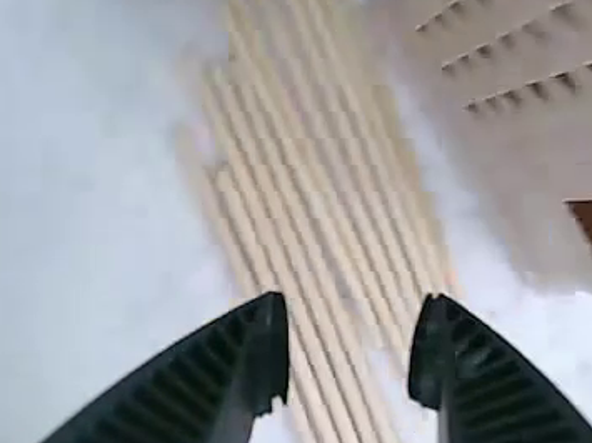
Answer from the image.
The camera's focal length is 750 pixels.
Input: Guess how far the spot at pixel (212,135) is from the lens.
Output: The camera is 11.3 inches from the spot at pixel (212,135).
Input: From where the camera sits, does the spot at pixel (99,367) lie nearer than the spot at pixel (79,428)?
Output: No
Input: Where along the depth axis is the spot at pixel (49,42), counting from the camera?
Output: Looks like 11.0 inches.
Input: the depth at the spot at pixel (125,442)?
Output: Close to 3.8 inches.
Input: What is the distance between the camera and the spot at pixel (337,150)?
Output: Close to 11.6 inches.
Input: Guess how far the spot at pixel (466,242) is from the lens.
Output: Approximately 11.9 inches.
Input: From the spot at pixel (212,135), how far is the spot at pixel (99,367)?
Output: About 3.7 inches.
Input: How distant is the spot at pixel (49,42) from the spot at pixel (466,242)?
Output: Close to 7.0 inches.
